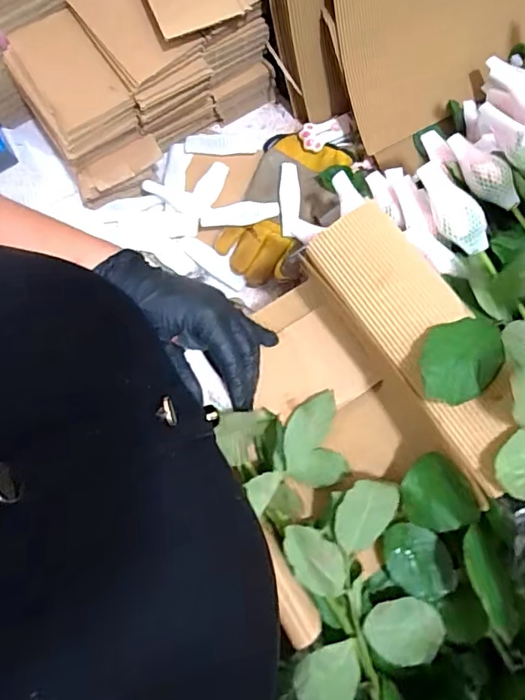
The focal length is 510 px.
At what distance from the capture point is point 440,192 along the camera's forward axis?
0.375 meters

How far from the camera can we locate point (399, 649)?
1.315 feet

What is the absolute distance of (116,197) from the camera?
592 mm

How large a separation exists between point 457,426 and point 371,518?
93 millimetres

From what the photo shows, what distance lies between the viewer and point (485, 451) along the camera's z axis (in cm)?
35.5

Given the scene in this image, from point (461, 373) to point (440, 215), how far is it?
125 millimetres

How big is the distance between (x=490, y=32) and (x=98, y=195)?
0.497 m

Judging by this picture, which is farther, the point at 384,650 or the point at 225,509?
the point at 384,650

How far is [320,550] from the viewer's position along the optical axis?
15.38 inches

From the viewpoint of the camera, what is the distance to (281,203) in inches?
22.67

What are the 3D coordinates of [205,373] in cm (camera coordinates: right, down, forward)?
(-4.2, 1.1, 42.4)

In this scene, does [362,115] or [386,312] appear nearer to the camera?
[386,312]

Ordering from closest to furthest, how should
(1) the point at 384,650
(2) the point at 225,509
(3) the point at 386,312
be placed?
(2) the point at 225,509
(3) the point at 386,312
(1) the point at 384,650

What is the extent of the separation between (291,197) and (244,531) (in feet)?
1.305

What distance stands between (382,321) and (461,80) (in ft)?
1.241

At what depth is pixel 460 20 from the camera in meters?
0.488

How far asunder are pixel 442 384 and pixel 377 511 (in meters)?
0.116

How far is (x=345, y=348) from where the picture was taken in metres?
0.444

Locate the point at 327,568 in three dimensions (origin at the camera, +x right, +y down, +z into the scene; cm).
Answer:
(4.8, 13.8, 39.7)

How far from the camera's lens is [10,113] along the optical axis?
0.601 meters

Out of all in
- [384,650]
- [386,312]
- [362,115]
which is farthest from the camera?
[362,115]

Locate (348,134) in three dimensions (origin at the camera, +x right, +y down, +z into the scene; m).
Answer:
(0.107, -0.267, 0.582)
